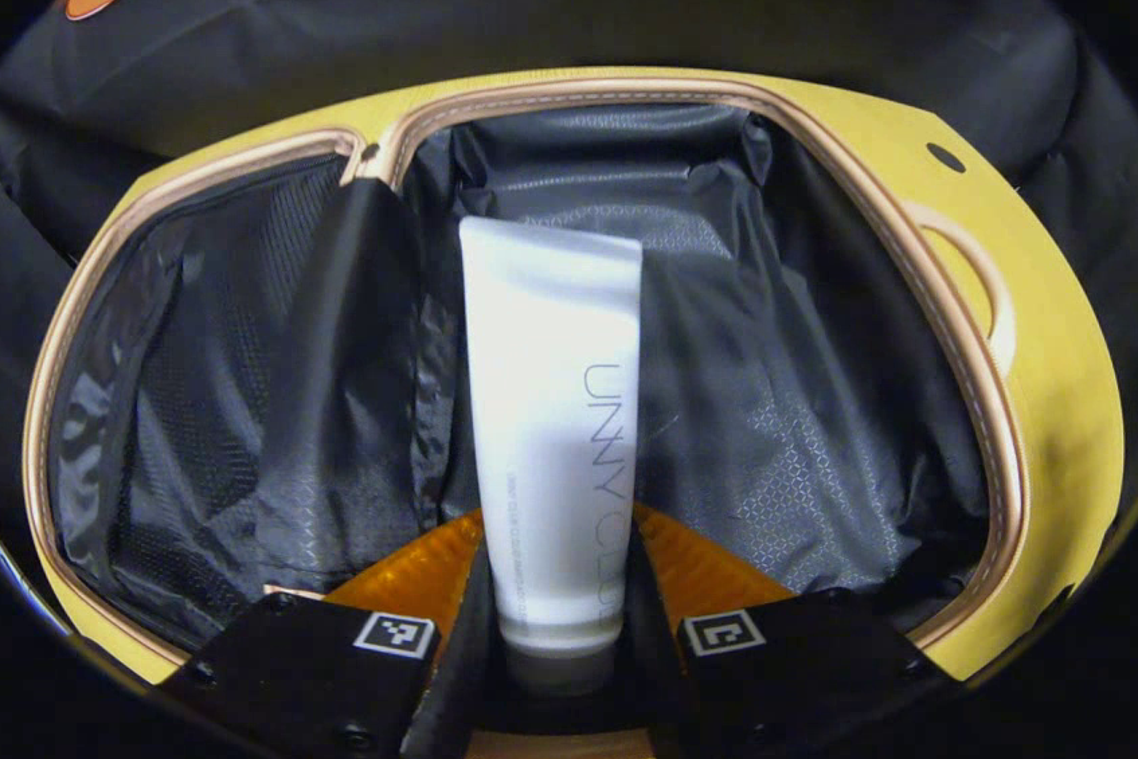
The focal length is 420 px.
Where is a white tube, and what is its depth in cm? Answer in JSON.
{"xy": [574, 380], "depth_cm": 9.3}
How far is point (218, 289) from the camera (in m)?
0.158
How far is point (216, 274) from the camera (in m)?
0.162
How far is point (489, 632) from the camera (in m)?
0.080
